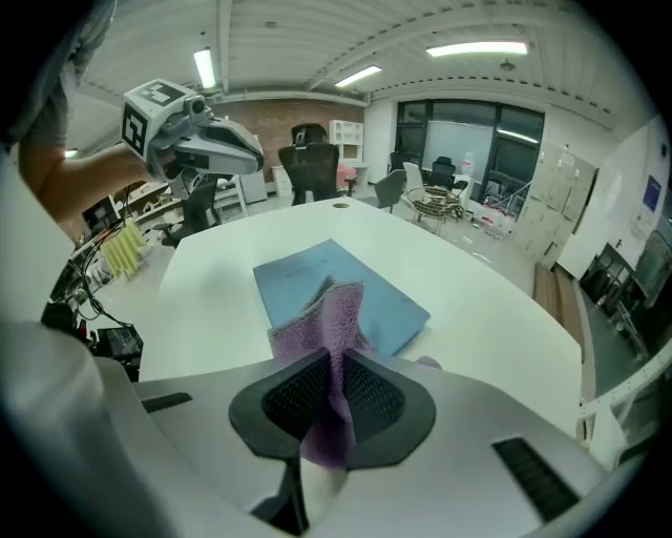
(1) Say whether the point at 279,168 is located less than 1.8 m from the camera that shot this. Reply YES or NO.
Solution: NO
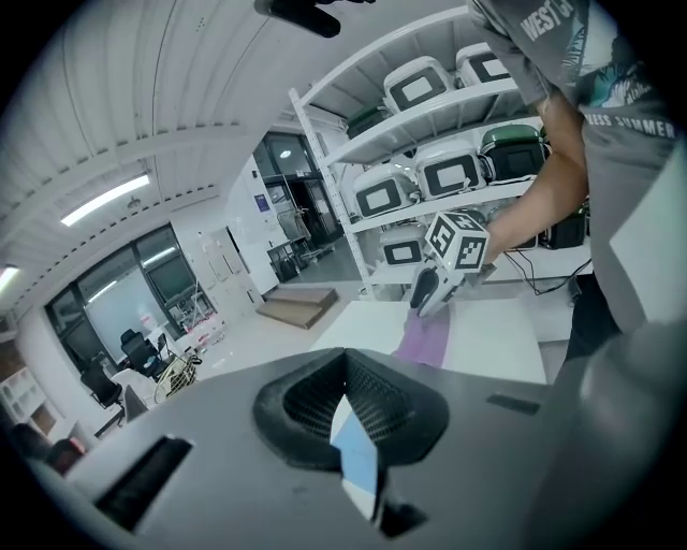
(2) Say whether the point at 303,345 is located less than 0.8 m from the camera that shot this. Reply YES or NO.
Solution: NO
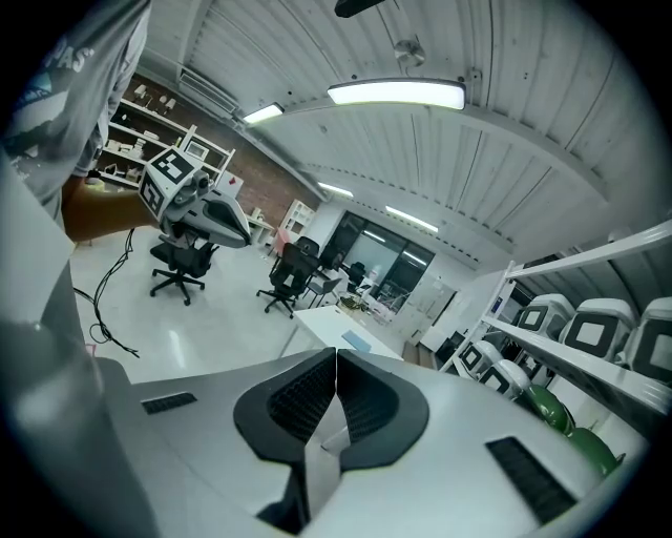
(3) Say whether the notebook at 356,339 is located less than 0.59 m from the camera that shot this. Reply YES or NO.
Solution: NO
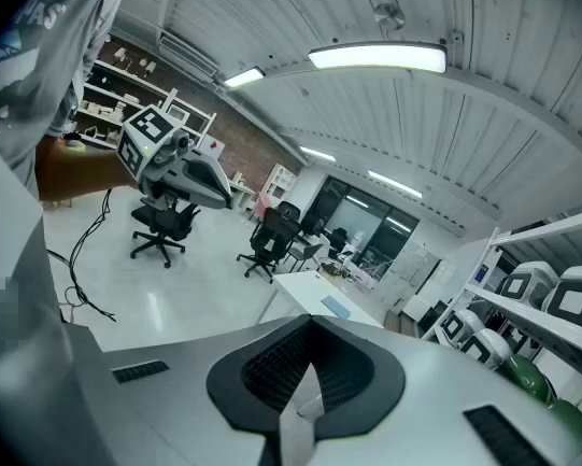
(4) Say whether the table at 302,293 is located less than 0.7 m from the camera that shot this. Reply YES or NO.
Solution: NO
